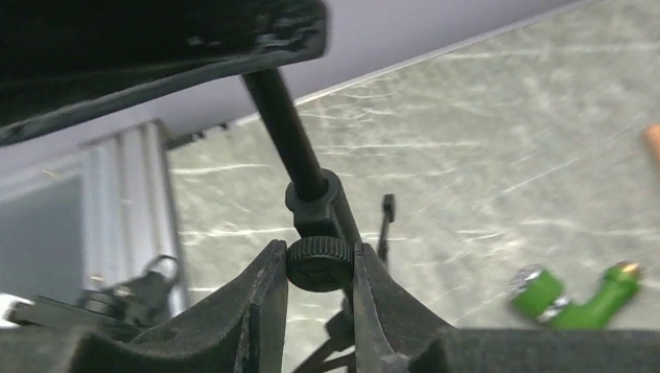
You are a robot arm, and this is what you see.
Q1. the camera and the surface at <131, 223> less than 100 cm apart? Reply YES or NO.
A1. YES.

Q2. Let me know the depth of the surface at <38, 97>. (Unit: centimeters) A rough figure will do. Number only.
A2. 8

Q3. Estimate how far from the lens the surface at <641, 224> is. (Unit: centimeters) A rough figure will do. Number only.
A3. 39

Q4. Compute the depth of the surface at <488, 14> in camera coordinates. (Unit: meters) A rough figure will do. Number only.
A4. 0.56

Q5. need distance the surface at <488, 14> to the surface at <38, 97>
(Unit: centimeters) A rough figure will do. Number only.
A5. 57

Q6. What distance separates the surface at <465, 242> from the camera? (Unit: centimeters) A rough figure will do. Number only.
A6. 40

